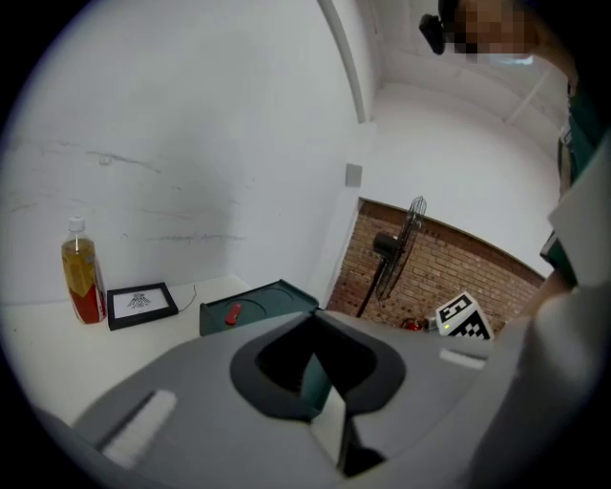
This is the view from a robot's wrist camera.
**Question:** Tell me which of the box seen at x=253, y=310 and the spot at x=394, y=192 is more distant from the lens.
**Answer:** spot at x=394, y=192

